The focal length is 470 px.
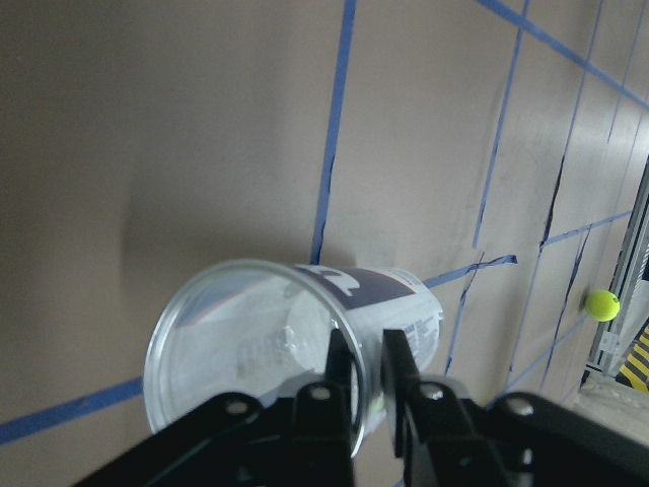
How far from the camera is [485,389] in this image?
0.646 metres

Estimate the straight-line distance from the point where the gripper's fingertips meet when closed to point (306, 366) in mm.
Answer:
101

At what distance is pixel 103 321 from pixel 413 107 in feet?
0.799

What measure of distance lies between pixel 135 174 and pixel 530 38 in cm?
41.3

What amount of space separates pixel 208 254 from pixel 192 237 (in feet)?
0.044

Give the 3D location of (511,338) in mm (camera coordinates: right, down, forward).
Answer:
(254, 138, 675)

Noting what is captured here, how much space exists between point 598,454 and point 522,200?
1.679 feet

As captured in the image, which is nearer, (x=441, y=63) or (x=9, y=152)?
(x=9, y=152)

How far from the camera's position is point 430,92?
35.0 cm

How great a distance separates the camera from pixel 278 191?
0.262 meters

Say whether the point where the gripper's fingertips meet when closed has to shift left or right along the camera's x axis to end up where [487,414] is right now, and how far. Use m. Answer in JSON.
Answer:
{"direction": "right", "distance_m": 0.024}

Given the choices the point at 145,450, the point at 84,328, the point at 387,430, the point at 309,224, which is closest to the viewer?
the point at 145,450

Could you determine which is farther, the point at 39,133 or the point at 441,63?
the point at 441,63

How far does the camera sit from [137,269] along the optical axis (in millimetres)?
210

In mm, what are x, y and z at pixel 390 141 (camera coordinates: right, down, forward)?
(40, -69, 329)

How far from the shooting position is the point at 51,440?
20.1 centimetres

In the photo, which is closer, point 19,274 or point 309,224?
point 19,274

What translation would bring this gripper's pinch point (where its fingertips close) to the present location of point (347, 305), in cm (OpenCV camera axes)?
(-0.6, -1.6, 0.9)

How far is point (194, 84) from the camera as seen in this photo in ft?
0.679

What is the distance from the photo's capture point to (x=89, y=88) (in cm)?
17.6

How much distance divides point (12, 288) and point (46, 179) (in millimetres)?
42

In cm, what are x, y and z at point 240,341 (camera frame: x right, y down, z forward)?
(-4.2, 4.6, 21.9)

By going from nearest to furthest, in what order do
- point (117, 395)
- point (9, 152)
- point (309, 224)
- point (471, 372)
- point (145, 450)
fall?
point (145, 450) < point (9, 152) < point (117, 395) < point (309, 224) < point (471, 372)

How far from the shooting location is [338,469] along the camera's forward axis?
7.9 cm

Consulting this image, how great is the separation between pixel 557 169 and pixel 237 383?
21.89 inches

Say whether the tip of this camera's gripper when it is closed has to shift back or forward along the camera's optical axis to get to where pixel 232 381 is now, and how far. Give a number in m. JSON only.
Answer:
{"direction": "forward", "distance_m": 0.057}

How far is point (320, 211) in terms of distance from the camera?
29.3 cm
